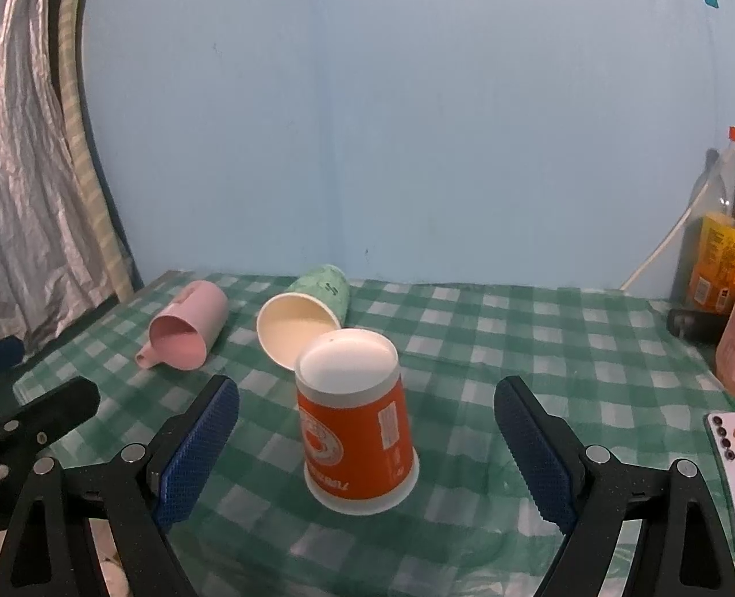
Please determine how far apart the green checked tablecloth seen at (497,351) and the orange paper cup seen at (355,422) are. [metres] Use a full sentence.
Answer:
The distance of the green checked tablecloth seen at (497,351) from the orange paper cup seen at (355,422) is about 0.229 metres.
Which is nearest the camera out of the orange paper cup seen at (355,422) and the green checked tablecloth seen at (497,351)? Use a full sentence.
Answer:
Of the orange paper cup seen at (355,422) and the green checked tablecloth seen at (497,351), the shallower in depth is the orange paper cup.
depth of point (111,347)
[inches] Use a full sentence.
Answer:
Point (111,347) sits 15.8 inches from the camera.
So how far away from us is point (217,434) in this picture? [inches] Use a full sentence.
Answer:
The distance from the camera to point (217,434) is 3.6 inches.
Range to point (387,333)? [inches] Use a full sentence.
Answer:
Seen from the camera, point (387,333) lies at a depth of 15.9 inches.
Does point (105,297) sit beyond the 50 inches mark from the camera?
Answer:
nope
